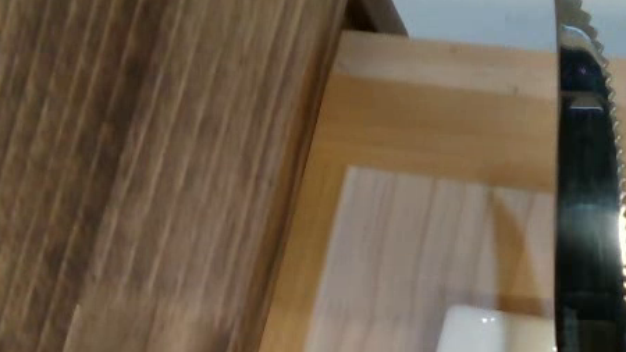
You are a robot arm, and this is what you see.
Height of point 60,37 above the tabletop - 0.000 m
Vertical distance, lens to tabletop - 0.206 m
